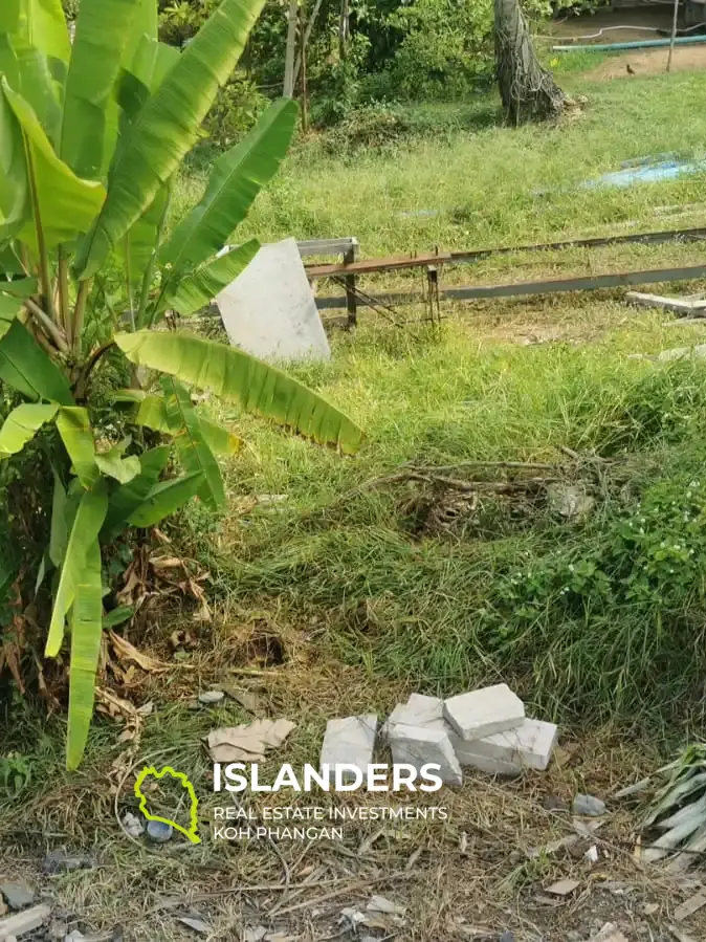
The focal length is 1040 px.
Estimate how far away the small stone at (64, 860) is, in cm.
331.6
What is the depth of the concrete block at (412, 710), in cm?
364.1
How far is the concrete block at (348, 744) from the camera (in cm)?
359.6
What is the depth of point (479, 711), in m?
3.559
